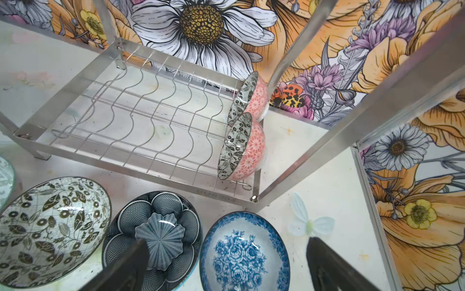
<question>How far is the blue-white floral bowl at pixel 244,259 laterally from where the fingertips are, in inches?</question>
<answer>right 1.1</answer>
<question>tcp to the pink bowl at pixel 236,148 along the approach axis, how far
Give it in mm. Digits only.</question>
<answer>244</answer>
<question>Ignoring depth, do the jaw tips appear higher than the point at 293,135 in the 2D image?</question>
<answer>no</answer>
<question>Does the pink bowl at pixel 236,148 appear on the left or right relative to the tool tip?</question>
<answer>right</answer>
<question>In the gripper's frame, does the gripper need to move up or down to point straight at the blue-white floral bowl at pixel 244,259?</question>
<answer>down</answer>
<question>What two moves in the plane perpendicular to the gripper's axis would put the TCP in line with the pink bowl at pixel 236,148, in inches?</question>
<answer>right 0.8 / down 2.1</answer>
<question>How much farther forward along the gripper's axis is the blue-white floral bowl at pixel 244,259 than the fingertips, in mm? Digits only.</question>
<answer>95</answer>
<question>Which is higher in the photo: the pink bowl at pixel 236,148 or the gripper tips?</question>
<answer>the pink bowl at pixel 236,148</answer>
